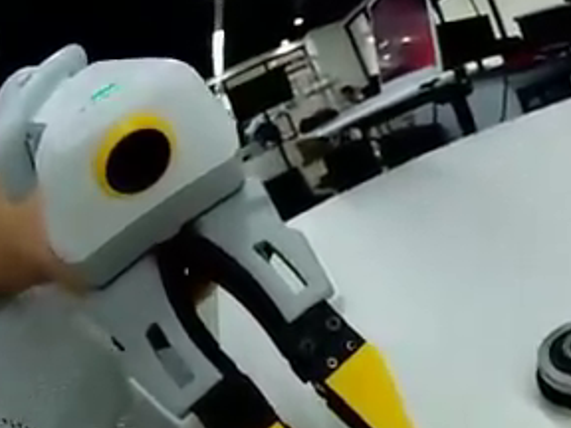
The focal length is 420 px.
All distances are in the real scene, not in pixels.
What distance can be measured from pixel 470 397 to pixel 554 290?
0.283 feet

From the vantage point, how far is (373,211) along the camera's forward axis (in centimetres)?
47.4

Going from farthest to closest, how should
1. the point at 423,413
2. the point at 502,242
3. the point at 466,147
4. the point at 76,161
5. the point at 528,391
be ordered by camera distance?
the point at 466,147 → the point at 502,242 → the point at 423,413 → the point at 528,391 → the point at 76,161

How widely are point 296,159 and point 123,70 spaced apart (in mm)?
3444

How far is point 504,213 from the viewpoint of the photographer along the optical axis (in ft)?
1.02

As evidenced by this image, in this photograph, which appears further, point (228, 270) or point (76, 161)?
point (228, 270)

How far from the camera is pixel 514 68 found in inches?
67.92

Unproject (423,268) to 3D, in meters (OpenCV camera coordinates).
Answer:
(0.100, 0.039, 0.290)

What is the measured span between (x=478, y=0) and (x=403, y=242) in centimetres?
398.2

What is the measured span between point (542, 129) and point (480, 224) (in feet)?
1.02

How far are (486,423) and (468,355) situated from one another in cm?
4.6

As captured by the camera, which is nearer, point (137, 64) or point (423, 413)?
point (137, 64)

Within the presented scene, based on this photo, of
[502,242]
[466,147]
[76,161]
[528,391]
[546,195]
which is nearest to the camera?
[76,161]

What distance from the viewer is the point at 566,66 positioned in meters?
1.60

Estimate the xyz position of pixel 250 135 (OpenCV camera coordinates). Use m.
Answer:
(-0.319, -0.670, 3.571)

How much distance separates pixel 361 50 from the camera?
4875 millimetres

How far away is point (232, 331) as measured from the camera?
1.166 ft

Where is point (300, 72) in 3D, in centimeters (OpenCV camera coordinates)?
(8.9, -169.9, 486.5)

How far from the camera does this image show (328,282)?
0.14 metres

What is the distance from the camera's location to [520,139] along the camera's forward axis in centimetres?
49.9

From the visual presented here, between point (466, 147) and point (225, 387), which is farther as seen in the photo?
point (466, 147)

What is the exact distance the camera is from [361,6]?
15.286ft

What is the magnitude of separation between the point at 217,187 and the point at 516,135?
20.72 inches
